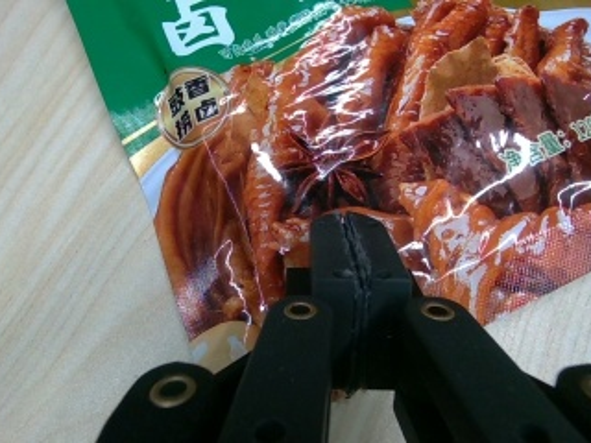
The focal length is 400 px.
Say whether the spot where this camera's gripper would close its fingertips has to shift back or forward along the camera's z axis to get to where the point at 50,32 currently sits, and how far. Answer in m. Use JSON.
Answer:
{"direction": "forward", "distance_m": 0.032}

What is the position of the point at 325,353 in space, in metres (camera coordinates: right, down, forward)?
(0.004, 0.019, 0.058)

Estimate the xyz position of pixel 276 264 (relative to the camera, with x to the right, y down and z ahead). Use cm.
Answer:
(-0.5, 1.1, 10.4)

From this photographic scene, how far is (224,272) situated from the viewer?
107 millimetres

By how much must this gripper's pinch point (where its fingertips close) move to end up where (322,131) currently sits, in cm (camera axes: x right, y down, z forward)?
(-0.6, -3.3, 0.1)

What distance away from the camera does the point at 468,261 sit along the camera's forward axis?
0.104 m

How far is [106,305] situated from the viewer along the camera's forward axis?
11.3 cm

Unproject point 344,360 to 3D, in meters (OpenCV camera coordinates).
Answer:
(0.009, 0.026, 0.076)

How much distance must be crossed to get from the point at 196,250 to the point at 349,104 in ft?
0.198

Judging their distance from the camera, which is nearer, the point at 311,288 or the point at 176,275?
the point at 311,288

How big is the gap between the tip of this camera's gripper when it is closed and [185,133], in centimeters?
5.7

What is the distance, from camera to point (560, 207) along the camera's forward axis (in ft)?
0.351

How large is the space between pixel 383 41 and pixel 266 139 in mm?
50

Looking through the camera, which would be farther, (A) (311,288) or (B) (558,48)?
(B) (558,48)

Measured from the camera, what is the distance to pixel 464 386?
5.2 centimetres

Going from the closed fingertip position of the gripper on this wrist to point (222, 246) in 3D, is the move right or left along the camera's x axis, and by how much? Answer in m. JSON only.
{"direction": "left", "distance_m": 0.033}

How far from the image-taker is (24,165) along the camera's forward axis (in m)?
0.128

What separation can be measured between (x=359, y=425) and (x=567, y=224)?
77 mm

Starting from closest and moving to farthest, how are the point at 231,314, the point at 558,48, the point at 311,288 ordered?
the point at 311,288 → the point at 231,314 → the point at 558,48

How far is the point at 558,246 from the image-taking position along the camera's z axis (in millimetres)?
105

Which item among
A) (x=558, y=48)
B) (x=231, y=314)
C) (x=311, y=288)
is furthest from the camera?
(x=558, y=48)

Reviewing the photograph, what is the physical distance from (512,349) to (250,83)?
0.344 ft

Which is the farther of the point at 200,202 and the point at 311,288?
the point at 200,202

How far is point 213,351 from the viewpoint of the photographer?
0.336 ft

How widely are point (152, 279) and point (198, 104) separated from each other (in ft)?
0.174

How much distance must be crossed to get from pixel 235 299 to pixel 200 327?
12 millimetres

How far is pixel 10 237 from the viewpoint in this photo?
12.1cm
